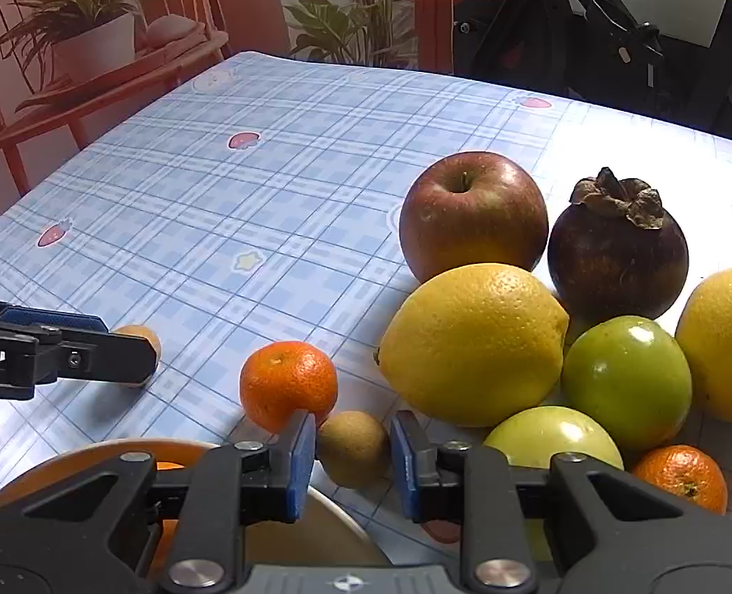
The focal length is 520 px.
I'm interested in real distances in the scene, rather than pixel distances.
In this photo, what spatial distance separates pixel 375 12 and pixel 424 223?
34.84 inches

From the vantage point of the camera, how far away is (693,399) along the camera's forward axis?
0.520 feet

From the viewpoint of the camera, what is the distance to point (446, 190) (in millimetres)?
207

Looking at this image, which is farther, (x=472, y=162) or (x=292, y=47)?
(x=292, y=47)

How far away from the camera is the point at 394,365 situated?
0.570ft

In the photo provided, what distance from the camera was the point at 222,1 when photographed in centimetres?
75.8

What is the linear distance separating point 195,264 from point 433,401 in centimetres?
17.1

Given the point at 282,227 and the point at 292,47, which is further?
the point at 292,47

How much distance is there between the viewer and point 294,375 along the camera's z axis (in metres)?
0.181

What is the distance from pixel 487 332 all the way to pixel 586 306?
0.062m

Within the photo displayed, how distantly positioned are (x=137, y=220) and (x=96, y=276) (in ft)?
0.172

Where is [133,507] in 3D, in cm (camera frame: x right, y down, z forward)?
(-3.6, 3.3, 7.2)

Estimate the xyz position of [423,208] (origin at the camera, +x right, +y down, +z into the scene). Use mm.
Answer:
(23, -35, 204)

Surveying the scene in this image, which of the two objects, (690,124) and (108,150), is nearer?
(108,150)

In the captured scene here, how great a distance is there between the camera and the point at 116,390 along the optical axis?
8.75 inches

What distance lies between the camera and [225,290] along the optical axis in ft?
0.854

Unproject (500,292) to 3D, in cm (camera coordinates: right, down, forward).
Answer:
(4.2, -0.2, 15.8)

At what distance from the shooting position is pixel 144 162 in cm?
38.0

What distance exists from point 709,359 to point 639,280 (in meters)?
0.042

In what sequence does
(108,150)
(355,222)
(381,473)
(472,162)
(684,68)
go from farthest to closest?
(684,68) > (108,150) > (355,222) > (472,162) > (381,473)

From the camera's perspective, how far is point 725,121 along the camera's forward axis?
28.92 inches

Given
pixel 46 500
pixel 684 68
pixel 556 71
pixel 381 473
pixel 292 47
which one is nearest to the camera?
pixel 46 500

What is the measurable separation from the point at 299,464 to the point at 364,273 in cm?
15.7
